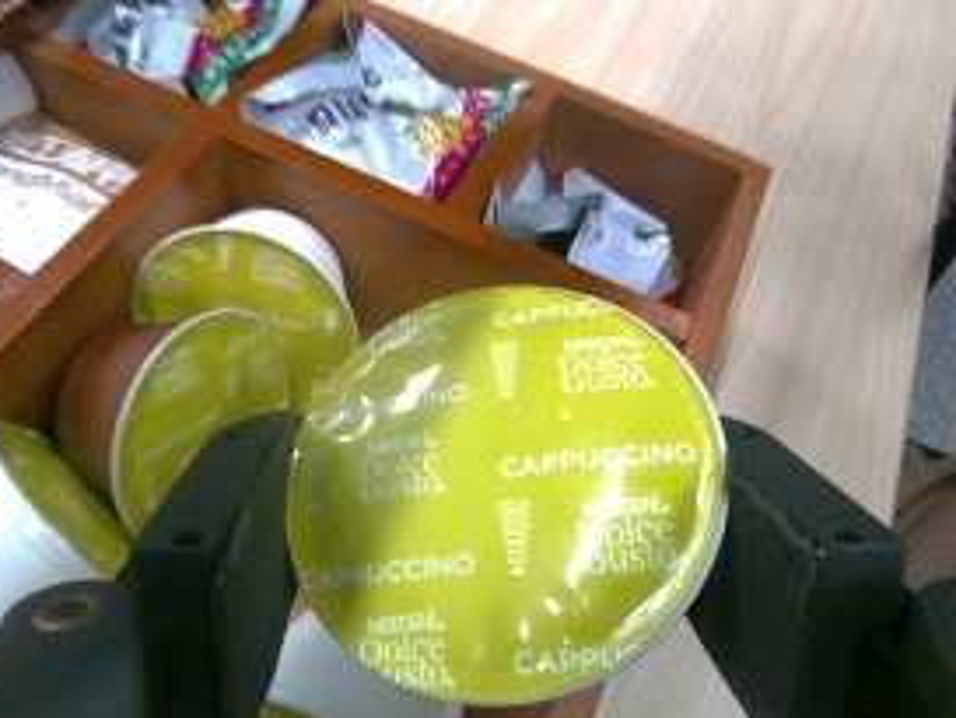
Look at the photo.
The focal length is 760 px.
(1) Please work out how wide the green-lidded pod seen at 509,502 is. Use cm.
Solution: 5 centimeters
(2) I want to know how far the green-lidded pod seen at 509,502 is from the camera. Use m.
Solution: 0.08 meters
